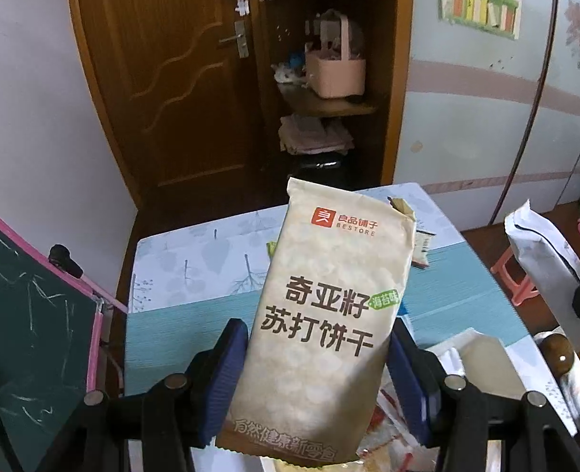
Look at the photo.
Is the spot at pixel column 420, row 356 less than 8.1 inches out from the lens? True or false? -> true
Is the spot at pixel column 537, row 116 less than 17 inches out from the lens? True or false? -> false
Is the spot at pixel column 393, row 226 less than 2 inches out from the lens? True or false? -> false
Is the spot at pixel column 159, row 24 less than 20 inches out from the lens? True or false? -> false
